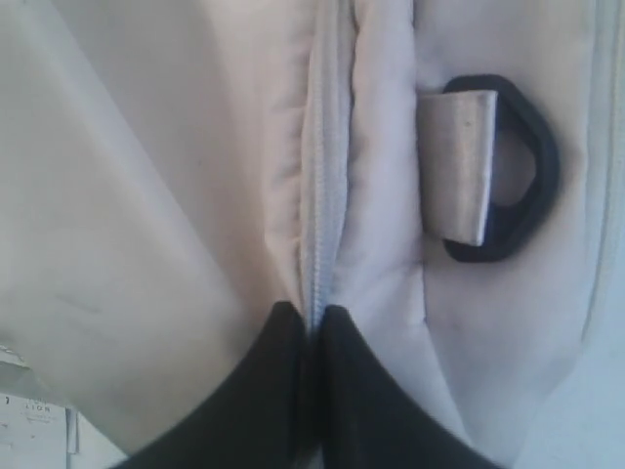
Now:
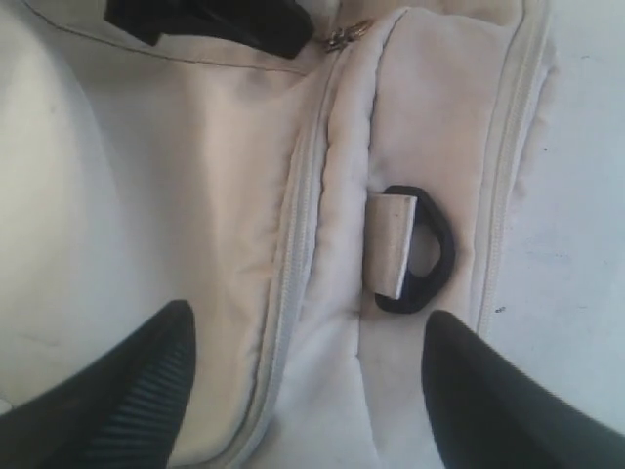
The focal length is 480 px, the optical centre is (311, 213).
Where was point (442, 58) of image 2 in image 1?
out of view
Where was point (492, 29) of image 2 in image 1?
out of view
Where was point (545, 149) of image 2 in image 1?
out of view
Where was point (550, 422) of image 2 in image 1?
on the gripper
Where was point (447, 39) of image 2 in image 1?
out of view
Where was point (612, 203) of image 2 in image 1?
out of view
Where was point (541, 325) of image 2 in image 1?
out of view
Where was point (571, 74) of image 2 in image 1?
out of view
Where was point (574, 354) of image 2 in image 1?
out of view
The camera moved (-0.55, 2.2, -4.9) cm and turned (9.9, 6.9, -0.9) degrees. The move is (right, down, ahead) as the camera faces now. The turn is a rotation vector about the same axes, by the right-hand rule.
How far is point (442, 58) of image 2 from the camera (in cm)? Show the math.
Match in image 1: out of view, so can't triangulate
Estimated depth: about 17.6 cm
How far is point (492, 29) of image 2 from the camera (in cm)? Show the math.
Match in image 1: out of view, so can't triangulate
Estimated depth: about 17.3 cm
